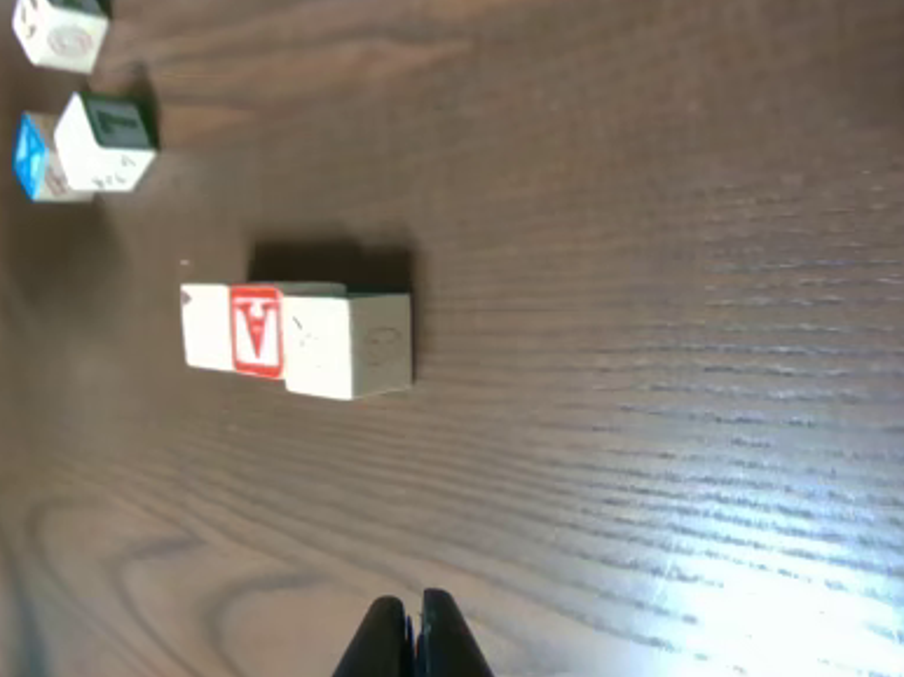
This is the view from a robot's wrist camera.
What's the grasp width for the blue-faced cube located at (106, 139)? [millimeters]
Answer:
Close to 41 millimeters.
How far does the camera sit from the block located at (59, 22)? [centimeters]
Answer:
The block located at (59, 22) sits about 33.5 centimeters away.
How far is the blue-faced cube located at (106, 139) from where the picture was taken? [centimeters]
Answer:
31.9 centimeters from the camera.
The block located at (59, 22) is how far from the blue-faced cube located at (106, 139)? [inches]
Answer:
About 2.6 inches.
